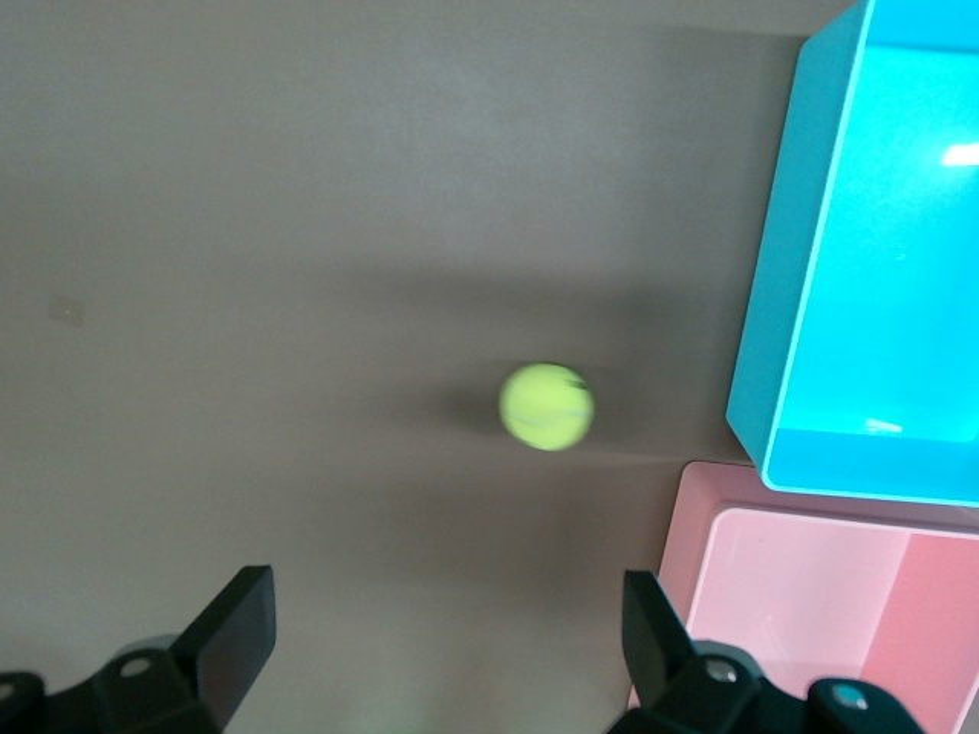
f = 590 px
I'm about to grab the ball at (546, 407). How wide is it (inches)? 2.9 in.
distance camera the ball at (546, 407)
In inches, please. 17.7 in.
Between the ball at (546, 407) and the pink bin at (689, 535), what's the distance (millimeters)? 162 mm.
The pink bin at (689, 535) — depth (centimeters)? 47.9 cm.
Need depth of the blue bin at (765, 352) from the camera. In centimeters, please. 43.2 cm.
